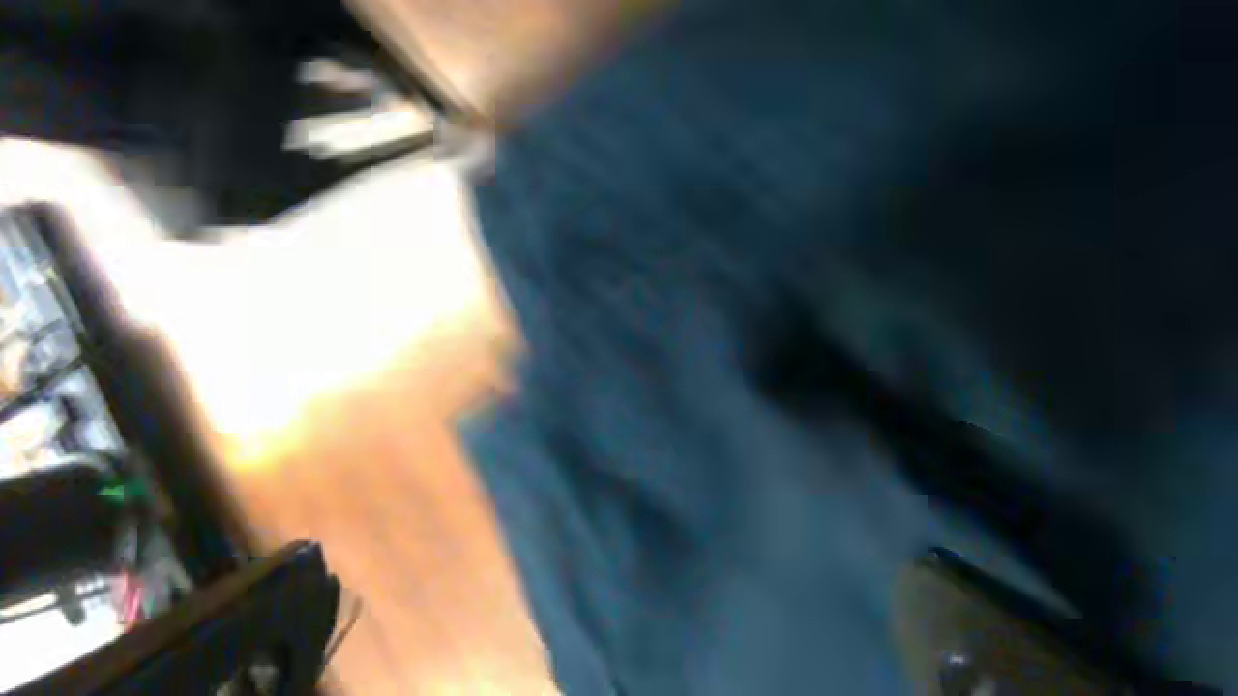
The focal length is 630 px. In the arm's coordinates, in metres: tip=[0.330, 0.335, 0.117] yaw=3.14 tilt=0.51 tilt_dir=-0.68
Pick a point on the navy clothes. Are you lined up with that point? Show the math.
Navy clothes: at (813, 348)
Going straight down, the gripper lands at: (762, 417)
Gap right in the image ≈ 0.015 m
Gap up in the image ≈ 0.022 m
Image right, in the arm's axes = (cos(yaw), sin(yaw)) = (cos(3.14), sin(3.14)) = (-1.000, 0.002)
Image up, in the arm's axes = (-sin(yaw), cos(yaw)) = (-0.002, -1.000)
Move = gap right × image right + gap up × image up = 0.015 × (-1.000, 0.002) + 0.022 × (-0.002, -1.000) = (-0.015, -0.022) m
New position = tip + move = (0.330, 0.335) + (-0.015, -0.022) = (0.315, 0.313) m
Length of the move = √((-0.015)² + (-0.022)²) = 0.027 m
Lined up (within 0.02 m)? 0.027 ≥ 0.02, so no
